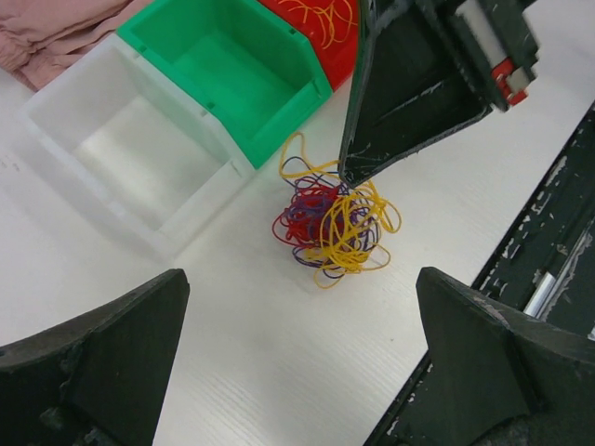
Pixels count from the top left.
Q: Which way, left or right, should the white bin at x=153, y=155 be dragged across the image to reach the red plastic bin at x=339, y=48? Format: JSON
A: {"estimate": "right"}
Q: is a 6 centimeters opening between the fingers too small for the white bin at x=153, y=155? Format: JSON
A: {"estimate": true}
Q: Answer down or up: on screen, which way is the red plastic bin at x=339, y=48 from the white bin at x=153, y=155? Format: JSON
A: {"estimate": "up"}
